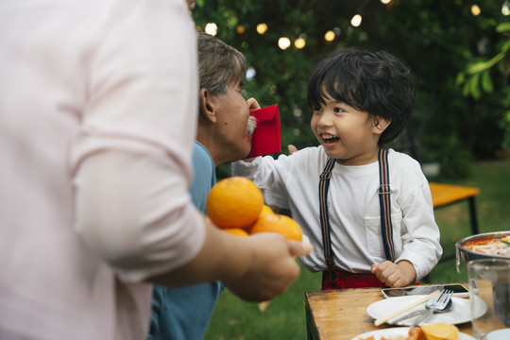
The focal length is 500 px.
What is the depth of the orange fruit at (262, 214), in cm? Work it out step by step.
Edge pixels: (245, 229), (270, 207)
Real size: about 7.6 cm
Size in pixels = sqrt((270 - 245)^2 + (229 - 207)^2) = 33 px
Depth = focal length * real size / size in pixels = 500 * 7.6 / 33 = 115.2 cm
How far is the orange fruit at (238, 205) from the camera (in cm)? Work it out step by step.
Edge pixels: (206, 203), (264, 203)
Real size: about 12.4 cm
Size in pixels = 264 - 206 = 58 px
Depth = focal length * real size / size in pixels = 500 * 12.4 / 58 = 106.9 cm
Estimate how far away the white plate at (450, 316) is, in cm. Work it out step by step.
Edge pixels: (366, 311), (485, 309)
Real size: about 31.1 cm
Size in pixels = sqrt((485 - 366)^2 + (311 - 309)^2) = 119 px
Depth = focal length * real size / size in pixels = 500 * 31.1 / 119 = 130.7 cm
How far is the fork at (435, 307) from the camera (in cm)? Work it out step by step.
Edge pixels: (412, 326), (452, 293)
Real size: about 13.5 cm
Size in pixels = sqrt((452 - 412)^2 + (326 - 293)^2) = 52 px
Depth = focal length * real size / size in pixels = 500 * 13.5 / 52 = 129.8 cm
